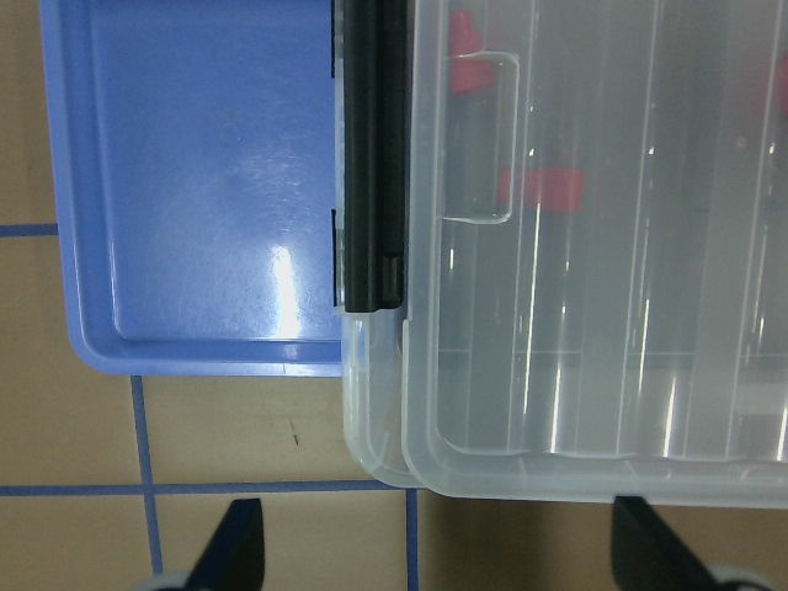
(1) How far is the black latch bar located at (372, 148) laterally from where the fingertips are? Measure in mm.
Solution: left by 25 millimeters
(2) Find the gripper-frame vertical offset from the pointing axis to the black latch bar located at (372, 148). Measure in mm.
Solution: up by 120 millimeters
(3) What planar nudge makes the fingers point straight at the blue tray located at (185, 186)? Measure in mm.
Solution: left by 187 millimeters / up by 116 millimeters
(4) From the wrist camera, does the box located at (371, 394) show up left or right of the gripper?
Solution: left
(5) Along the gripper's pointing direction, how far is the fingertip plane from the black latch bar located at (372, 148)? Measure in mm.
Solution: 146 millimeters
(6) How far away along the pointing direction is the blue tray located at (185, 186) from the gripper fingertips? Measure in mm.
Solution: 323 millimeters
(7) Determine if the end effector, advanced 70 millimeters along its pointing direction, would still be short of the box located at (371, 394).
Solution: yes
